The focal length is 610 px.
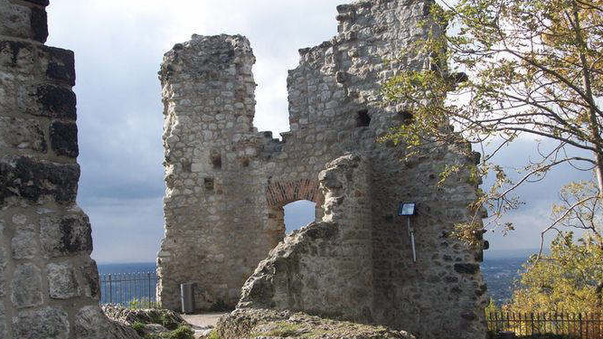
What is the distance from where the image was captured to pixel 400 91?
764cm

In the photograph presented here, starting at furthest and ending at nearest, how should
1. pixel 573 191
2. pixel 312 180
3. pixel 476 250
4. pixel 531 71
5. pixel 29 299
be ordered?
pixel 573 191 → pixel 312 180 → pixel 476 250 → pixel 531 71 → pixel 29 299

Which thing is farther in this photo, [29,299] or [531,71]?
[531,71]

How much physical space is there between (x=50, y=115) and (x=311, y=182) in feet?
24.1

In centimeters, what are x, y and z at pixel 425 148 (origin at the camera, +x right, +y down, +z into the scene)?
(184, -31, 902)

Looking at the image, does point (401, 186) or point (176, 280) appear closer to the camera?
point (401, 186)

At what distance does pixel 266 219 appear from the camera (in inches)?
446

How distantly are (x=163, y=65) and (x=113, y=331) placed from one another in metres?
9.35

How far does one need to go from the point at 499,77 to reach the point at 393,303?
3.93 metres

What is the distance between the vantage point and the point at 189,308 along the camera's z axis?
11.2m

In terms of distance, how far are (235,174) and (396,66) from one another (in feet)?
12.6

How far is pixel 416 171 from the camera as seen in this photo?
918cm

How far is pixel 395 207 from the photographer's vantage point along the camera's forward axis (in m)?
9.37

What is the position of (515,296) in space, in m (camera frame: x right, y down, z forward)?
(7.55, 4.49, 21.40)

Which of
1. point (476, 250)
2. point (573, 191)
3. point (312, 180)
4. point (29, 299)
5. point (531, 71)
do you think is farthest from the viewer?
point (573, 191)

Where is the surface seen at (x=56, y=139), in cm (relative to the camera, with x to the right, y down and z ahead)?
(-145, -18, 361)

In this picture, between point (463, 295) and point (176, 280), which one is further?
point (176, 280)

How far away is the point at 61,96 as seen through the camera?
3.66 meters

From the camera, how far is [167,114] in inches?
488

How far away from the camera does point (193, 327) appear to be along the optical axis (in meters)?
8.99

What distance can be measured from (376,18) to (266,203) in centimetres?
387

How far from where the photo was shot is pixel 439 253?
8.89 metres

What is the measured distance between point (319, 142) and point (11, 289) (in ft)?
25.1
